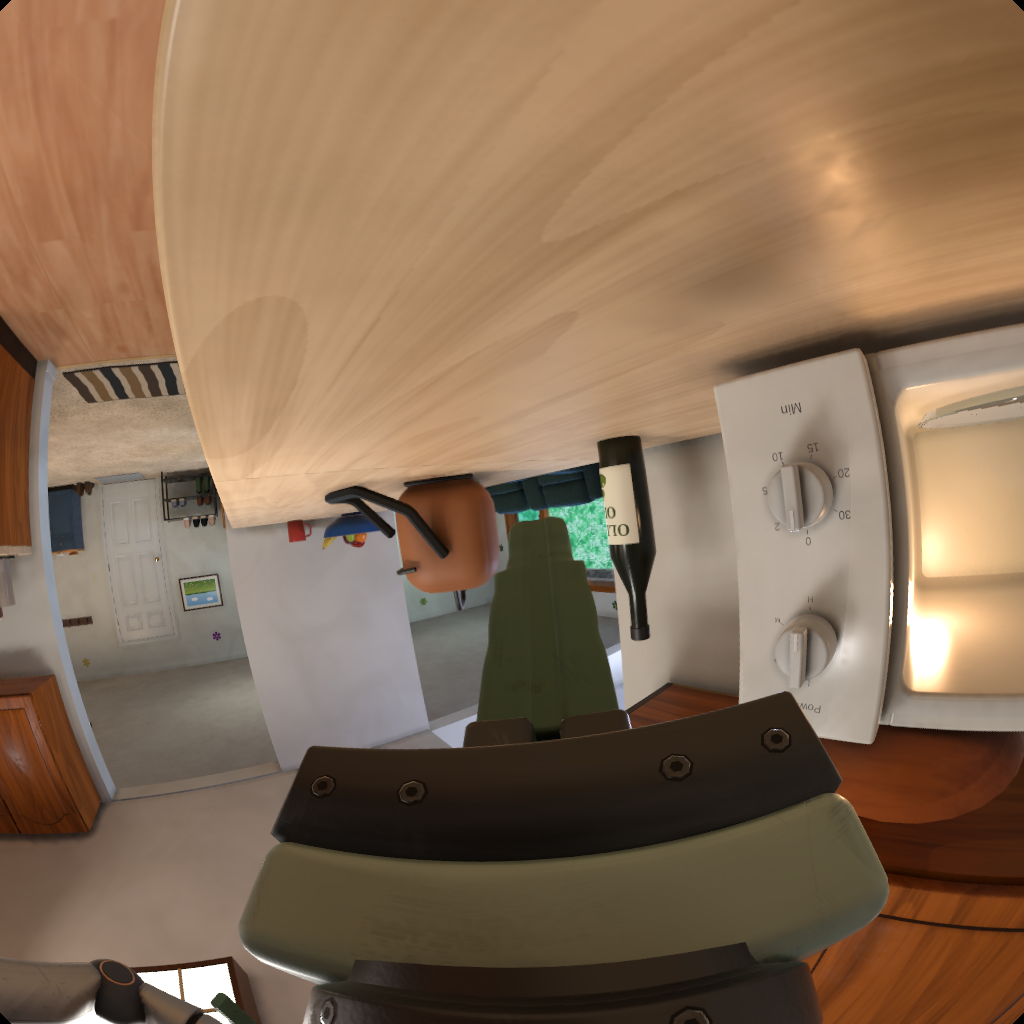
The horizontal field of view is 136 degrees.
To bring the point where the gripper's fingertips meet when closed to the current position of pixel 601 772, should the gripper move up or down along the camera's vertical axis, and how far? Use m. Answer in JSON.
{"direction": "down", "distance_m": 0.025}

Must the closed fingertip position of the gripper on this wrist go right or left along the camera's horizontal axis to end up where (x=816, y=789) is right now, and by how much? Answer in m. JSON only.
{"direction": "right", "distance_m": 0.028}

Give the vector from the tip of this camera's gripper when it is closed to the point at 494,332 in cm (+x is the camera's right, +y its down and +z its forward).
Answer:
(-1.9, -9.5, 2.4)

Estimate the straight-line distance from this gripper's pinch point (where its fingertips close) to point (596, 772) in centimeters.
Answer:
12.0

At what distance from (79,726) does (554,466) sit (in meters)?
2.354

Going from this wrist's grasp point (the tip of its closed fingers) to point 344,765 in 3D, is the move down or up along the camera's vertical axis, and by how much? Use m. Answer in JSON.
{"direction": "down", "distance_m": 0.030}

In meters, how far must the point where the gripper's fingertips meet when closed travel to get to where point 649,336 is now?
0.132

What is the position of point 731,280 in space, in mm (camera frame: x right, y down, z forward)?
(92, -98, 148)

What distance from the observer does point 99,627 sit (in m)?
3.502

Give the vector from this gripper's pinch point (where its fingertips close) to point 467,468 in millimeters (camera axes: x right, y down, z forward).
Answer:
(-89, -87, 585)

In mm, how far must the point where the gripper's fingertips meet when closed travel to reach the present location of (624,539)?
445

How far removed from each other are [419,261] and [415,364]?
0.323 feet

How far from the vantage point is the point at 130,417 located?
214.1 cm

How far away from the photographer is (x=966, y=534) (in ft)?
1.004

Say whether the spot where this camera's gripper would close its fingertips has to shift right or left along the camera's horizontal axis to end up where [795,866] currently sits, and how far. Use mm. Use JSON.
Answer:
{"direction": "right", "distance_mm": 21}

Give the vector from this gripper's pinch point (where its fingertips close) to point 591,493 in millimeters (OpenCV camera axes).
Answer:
(824, -204, 4310)

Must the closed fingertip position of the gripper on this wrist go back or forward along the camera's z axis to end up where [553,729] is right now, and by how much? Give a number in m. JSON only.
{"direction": "back", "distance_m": 0.096}

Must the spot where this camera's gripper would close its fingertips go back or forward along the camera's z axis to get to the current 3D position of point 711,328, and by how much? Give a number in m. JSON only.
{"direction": "forward", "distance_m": 0.035}

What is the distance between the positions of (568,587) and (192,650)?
19.971ft

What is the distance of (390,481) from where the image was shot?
787mm
